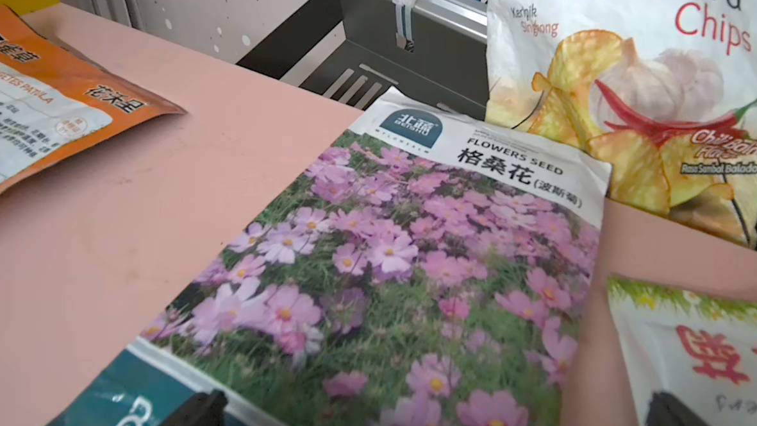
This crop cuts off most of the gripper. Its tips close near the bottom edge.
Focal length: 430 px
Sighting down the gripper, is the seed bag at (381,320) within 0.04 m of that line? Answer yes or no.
Yes.
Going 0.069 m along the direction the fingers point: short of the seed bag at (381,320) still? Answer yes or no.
No.
